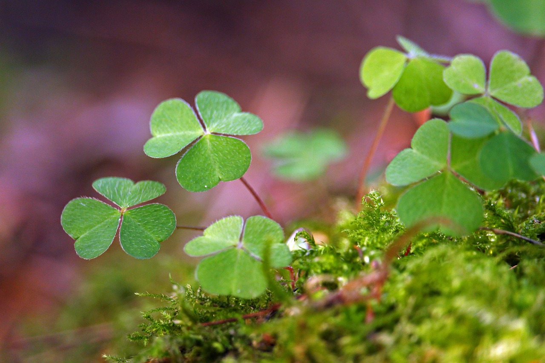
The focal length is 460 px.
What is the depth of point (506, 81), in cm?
12.4
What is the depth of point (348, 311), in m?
0.084
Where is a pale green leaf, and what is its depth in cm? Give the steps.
Location: (441, 204)
Endpoints: (399, 199), (482, 211)
Size in the image = √((482 - 399)² + (211 - 199)²) = 84 px
Real size ≈ 1.9 cm
Depth = focal length × real size / size in the image = 460 × 1.9 / 84 = 10.4 cm
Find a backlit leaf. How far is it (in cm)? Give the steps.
Location: (238, 255)
Endpoints: (196, 271), (282, 236)
Size in the image = √((282 - 196)² + (271 - 236)²) = 93 px
Real size ≈ 2.1 cm
Depth = focal length × real size / size in the image = 460 × 2.1 / 93 = 10.4 cm
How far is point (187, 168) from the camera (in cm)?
11.9
